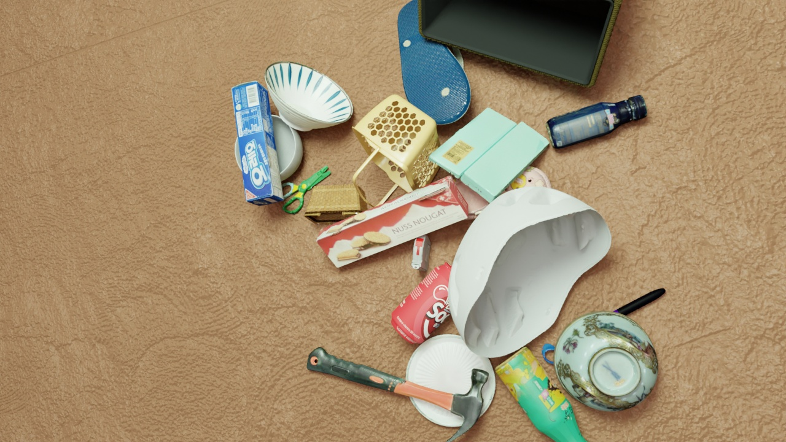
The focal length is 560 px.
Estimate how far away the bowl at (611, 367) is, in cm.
87.3
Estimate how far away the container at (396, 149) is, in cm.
98.0
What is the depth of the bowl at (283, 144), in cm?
111.1
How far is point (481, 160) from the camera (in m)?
0.948
